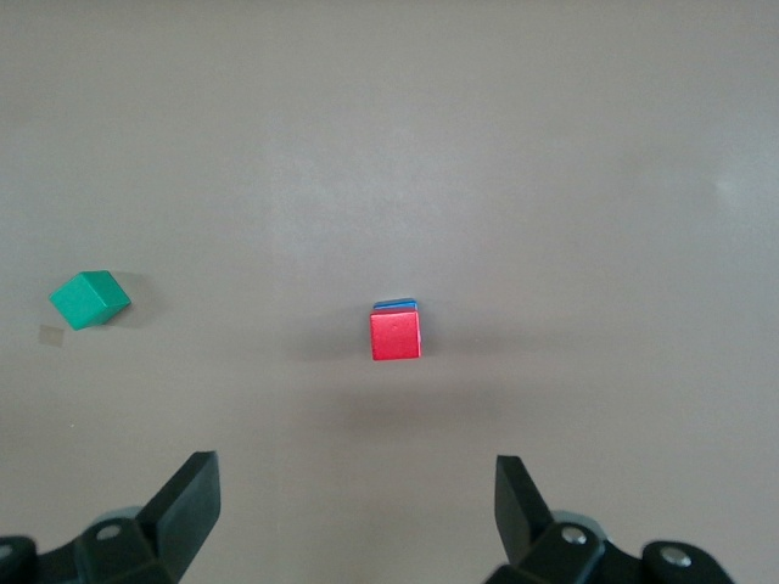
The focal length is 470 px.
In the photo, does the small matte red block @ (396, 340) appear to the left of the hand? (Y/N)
N
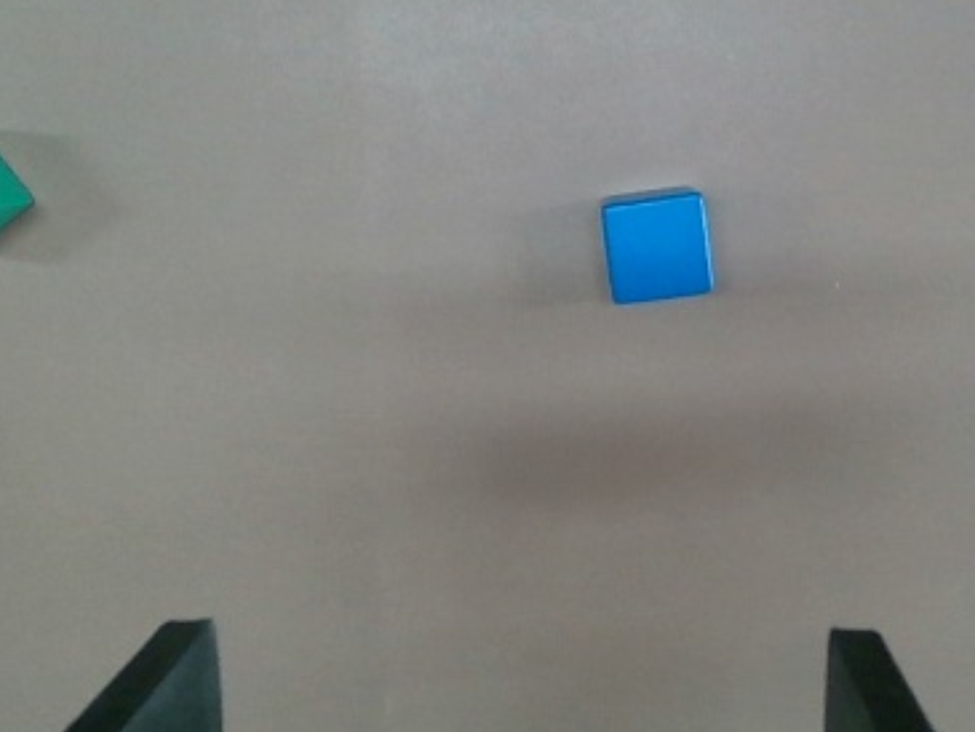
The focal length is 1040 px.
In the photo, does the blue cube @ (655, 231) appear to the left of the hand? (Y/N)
N
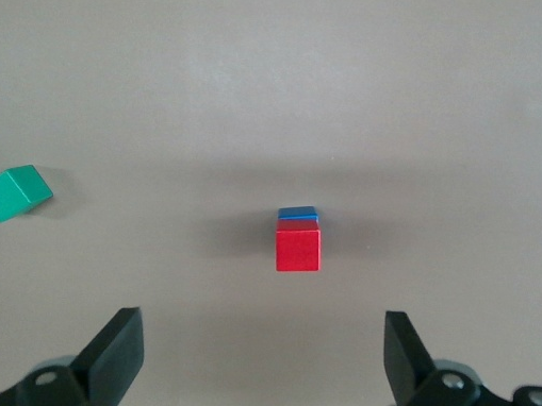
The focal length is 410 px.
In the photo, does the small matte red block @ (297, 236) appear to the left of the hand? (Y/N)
N
